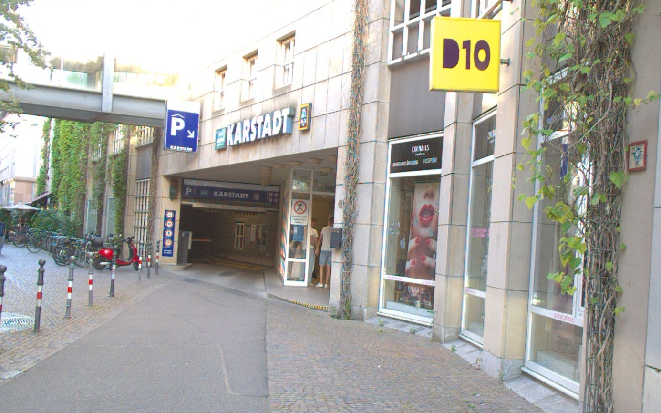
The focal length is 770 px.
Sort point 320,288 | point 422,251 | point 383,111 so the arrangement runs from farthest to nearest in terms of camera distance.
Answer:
point 320,288, point 383,111, point 422,251

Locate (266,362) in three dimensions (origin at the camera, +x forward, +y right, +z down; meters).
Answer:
(9.27, -0.77, 1.79)

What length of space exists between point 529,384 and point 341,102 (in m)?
8.64

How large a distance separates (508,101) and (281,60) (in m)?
11.0

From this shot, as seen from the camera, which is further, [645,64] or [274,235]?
[274,235]

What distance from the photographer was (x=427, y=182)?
45.0 ft

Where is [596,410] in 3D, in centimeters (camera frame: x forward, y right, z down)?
(589, 208, 152)

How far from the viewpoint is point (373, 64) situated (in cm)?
1475

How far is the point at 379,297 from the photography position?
14446 millimetres

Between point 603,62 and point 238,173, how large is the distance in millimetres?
19441

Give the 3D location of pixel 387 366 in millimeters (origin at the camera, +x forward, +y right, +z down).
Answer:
(9254, 685, 1850)

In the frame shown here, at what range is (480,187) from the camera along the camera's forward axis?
1169cm

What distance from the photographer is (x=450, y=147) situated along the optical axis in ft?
39.3

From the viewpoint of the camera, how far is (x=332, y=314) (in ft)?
49.8

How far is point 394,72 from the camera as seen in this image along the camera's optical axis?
14461 millimetres

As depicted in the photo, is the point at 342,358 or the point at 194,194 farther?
the point at 194,194

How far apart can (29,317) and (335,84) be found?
7.31 metres

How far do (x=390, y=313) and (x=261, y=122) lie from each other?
23.2 feet

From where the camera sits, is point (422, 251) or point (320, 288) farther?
point (320, 288)

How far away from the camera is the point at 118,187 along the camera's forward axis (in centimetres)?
3329

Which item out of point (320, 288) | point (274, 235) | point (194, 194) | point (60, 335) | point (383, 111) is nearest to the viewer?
point (60, 335)

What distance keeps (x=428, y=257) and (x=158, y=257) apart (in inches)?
544

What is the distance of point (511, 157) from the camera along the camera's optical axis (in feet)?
29.1
